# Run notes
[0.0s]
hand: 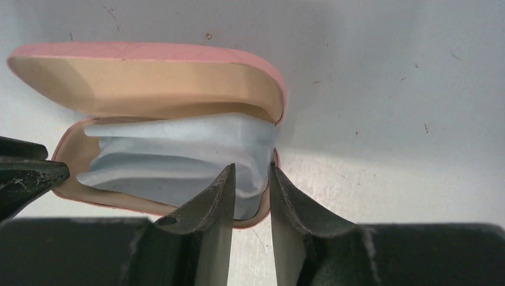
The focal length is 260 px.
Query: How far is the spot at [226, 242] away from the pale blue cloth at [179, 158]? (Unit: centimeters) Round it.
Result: 9
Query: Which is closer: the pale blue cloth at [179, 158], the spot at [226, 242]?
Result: spot at [226, 242]
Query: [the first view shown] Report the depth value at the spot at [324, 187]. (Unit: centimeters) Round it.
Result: 18
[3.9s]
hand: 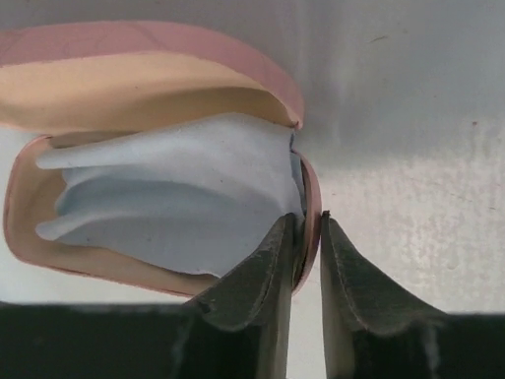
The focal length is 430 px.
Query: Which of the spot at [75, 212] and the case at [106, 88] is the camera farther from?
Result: spot at [75, 212]
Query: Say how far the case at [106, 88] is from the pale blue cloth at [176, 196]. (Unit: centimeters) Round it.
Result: 5
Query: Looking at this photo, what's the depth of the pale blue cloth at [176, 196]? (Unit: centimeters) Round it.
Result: 18
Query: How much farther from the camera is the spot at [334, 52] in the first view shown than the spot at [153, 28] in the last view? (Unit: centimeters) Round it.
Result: 3
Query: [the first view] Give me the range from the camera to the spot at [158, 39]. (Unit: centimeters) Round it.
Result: 17
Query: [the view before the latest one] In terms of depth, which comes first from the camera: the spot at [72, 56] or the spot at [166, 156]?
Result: spot at [72, 56]
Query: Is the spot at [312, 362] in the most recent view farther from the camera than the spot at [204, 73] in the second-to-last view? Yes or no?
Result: Yes
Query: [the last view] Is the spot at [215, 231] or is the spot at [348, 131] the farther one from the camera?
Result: spot at [215, 231]
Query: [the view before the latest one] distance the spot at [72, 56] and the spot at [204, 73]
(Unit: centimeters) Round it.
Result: 7
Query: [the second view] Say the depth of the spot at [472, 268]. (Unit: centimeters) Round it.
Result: 16
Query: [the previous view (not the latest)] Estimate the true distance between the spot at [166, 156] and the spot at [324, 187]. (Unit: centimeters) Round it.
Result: 11
